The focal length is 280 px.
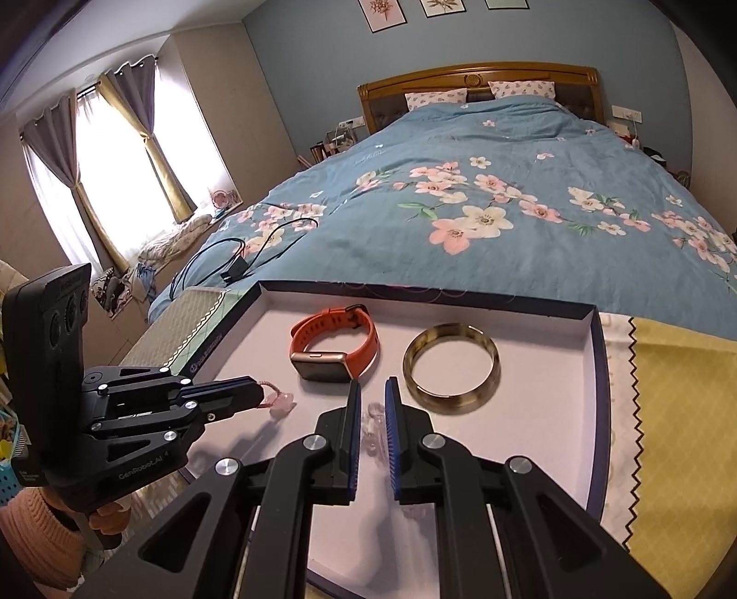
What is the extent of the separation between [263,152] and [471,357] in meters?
2.742

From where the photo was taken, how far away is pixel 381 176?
67.7 cm

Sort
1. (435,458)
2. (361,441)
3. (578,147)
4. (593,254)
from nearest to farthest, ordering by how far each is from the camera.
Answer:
(435,458) → (361,441) → (593,254) → (578,147)

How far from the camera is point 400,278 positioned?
15.73 inches

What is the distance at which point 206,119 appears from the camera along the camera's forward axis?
1.591 m

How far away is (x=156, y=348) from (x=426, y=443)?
1.316 feet

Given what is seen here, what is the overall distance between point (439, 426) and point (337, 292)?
0.448 feet

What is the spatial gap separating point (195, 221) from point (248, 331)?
85.32 inches

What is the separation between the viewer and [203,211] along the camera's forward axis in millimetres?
2081

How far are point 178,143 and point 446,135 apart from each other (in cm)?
226.2

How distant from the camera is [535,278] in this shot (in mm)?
311

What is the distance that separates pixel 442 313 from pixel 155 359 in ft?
1.183

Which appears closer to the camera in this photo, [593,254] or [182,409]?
[182,409]

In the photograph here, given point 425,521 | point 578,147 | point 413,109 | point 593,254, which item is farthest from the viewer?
point 413,109

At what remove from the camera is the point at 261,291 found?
282mm

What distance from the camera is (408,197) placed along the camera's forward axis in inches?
19.56

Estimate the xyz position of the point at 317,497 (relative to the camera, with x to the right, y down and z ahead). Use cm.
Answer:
(-1.4, 4.9, 6.6)

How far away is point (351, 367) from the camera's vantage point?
182 millimetres

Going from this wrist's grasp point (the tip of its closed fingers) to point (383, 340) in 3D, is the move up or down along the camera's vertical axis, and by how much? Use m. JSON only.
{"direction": "up", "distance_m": 0.020}

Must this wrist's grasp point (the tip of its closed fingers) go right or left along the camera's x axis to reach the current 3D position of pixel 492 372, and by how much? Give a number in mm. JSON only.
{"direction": "right", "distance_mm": 72}

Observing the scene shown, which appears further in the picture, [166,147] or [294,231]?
[166,147]

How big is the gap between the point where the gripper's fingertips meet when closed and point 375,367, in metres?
0.066

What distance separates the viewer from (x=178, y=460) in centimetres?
9.6

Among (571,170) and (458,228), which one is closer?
(458,228)

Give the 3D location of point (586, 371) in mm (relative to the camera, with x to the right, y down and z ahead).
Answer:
(135, 33, 137)

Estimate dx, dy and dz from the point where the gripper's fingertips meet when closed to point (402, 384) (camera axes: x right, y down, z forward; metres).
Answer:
(0.020, 0.006, 0.050)

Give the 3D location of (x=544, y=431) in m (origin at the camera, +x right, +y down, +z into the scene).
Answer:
(0.097, 0.063, 0.127)
